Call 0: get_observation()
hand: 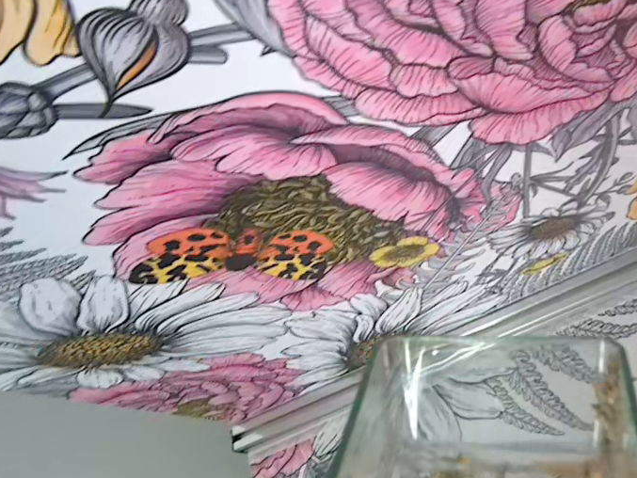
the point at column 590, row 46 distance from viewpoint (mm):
368
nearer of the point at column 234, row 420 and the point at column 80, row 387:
point at column 80, row 387
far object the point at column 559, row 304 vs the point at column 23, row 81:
point at column 559, row 304
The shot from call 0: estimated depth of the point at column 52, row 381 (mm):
694
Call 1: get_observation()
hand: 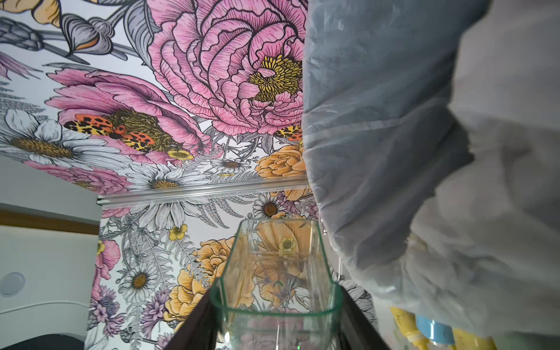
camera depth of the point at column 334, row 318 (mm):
77
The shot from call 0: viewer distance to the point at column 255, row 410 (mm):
893
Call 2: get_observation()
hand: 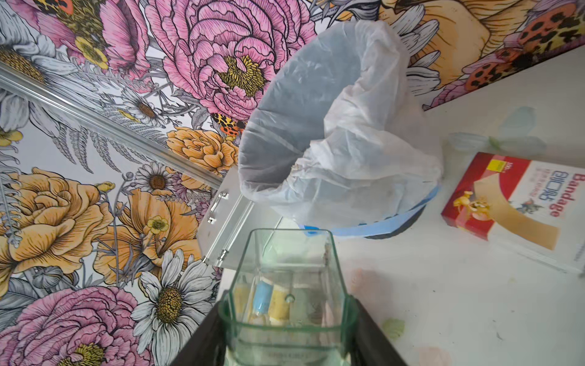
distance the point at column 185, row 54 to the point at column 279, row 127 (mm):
254
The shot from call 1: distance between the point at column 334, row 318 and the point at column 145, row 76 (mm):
383
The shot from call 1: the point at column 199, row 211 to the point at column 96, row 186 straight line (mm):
344
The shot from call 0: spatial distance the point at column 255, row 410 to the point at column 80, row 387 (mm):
242
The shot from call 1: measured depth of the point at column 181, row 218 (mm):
747
